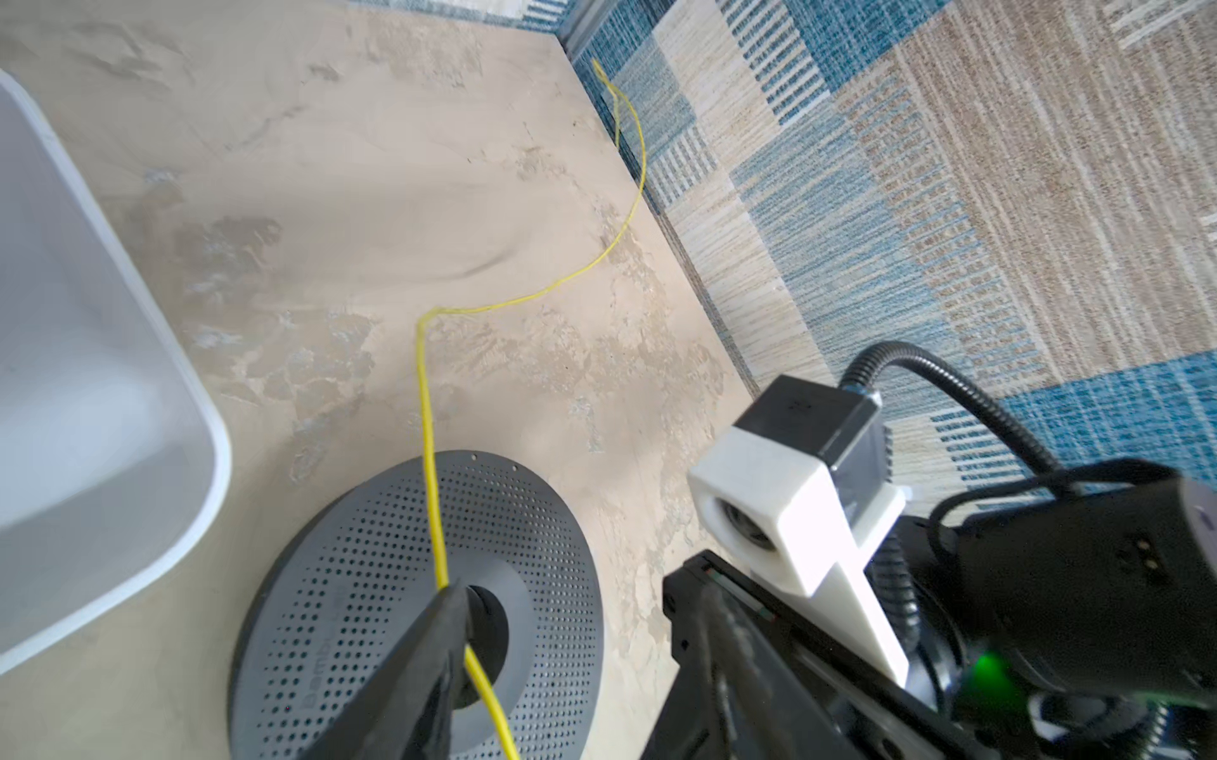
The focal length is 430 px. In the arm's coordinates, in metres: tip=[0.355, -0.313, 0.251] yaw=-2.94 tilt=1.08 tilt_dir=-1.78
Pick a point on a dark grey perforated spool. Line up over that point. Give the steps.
Dark grey perforated spool: pixel (348, 587)
Going straight down, the gripper lands at: (376, 610)
Error right in the image ~ -0.015 m
Error up in the image ~ 0.009 m
Image right, in the arm's axes = (cos(yaw), sin(yaw)) = (cos(-2.94), sin(-2.94)) = (-0.980, -0.200)
Image up, in the arm's axes = (-sin(yaw), cos(yaw)) = (0.200, -0.980)
Move = error right * image right + error up * image up = -0.015 * (-0.980, -0.200) + 0.009 * (0.200, -0.980) = (0.017, -0.006) m
Target = tip + move = (0.355, -0.313) + (0.017, -0.006) = (0.372, -0.319) m
Length of the move = sqrt(0.017**2 + (-0.006)**2) = 0.018 m
Lined up to begin with (within 0.02 m)? 0.018 < 0.02, so yes
